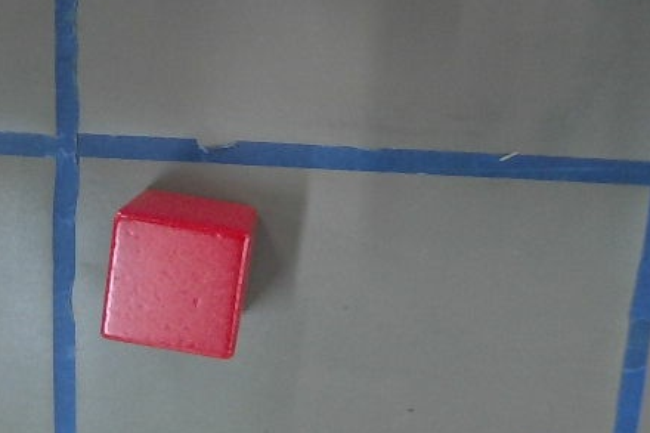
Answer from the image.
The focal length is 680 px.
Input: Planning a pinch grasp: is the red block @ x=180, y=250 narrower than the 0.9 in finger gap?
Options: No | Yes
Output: No
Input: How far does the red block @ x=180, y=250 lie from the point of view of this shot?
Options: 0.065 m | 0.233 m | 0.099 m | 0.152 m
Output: 0.233 m
